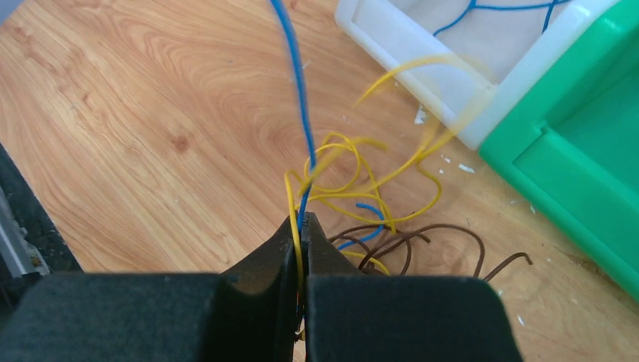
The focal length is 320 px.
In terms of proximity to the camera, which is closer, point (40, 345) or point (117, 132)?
point (40, 345)

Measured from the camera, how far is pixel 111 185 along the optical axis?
0.827 ft

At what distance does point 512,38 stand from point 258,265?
203mm

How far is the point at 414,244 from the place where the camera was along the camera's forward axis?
0.576 feet

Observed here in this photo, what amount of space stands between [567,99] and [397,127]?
89 millimetres

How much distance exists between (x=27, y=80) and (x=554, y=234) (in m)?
0.469

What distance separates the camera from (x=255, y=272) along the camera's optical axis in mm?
80

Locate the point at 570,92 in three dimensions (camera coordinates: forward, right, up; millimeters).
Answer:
(120, 95, 33)

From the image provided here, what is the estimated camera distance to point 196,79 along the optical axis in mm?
263

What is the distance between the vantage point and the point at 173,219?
0.225 meters

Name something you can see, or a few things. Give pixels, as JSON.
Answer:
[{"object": "blue cable", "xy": [306, 121]}]

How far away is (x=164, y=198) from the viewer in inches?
9.19

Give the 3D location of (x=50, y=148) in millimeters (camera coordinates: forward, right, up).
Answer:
(287, -239, 28)

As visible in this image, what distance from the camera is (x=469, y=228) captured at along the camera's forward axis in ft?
0.559

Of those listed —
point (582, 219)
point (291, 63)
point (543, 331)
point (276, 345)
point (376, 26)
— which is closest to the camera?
point (276, 345)

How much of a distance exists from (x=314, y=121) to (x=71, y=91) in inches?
9.88

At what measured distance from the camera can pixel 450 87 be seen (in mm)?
157

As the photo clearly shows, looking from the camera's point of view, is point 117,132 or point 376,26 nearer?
point 376,26
